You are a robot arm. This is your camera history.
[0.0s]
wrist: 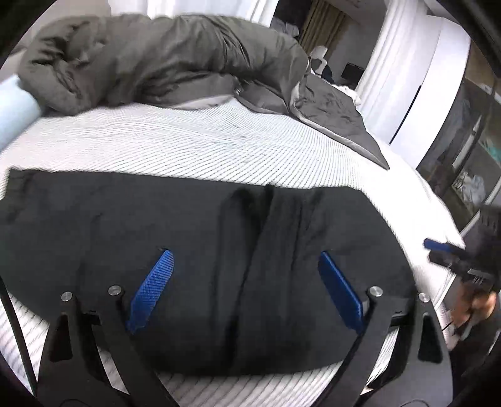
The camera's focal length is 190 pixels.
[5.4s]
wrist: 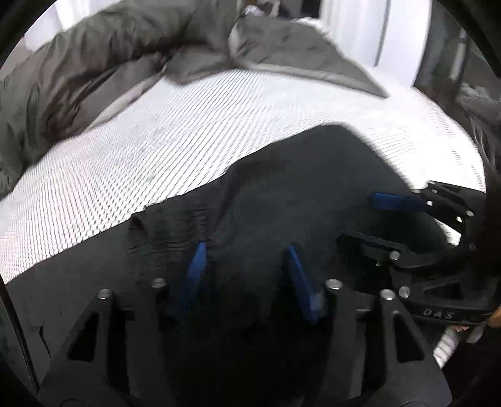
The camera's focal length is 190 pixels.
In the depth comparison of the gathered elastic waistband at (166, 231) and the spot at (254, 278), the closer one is the spot at (254, 278).
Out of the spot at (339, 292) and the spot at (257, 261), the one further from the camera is the spot at (257, 261).
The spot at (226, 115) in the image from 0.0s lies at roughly 55.3 cm from the camera.
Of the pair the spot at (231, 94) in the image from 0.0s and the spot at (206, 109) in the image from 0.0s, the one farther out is the spot at (231, 94) in the image from 0.0s.
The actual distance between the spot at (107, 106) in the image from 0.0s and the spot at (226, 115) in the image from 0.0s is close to 37.7 cm.
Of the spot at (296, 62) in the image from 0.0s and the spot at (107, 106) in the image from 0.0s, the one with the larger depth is the spot at (296, 62) in the image from 0.0s.
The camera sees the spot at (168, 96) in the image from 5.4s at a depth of 38.1 cm.
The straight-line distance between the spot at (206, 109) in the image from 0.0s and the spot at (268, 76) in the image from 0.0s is 32.5 cm.
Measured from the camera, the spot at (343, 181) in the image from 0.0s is 46.6 cm away.
